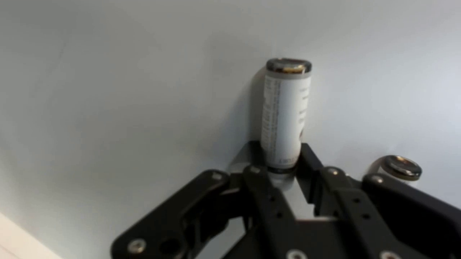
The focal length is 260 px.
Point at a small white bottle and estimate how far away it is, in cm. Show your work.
Pixel: (286, 114)
Edges: (262, 112), (305, 115)
Apparent span = √((305 - 262)² + (115 - 112)²) = 43 px
Real span ≈ 2.4 cm
Depth = focal length × real span / apparent span = 260 × 2.4 / 43 = 14.5 cm
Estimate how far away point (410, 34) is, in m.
0.154
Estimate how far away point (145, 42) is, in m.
0.139
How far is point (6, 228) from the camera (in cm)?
17.8
